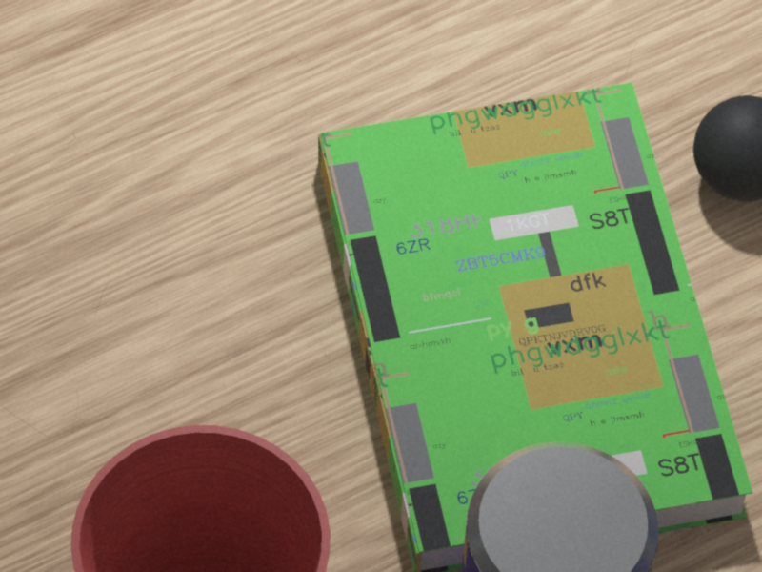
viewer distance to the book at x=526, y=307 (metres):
1.29
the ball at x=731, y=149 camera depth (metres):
1.31
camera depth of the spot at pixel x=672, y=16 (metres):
1.39
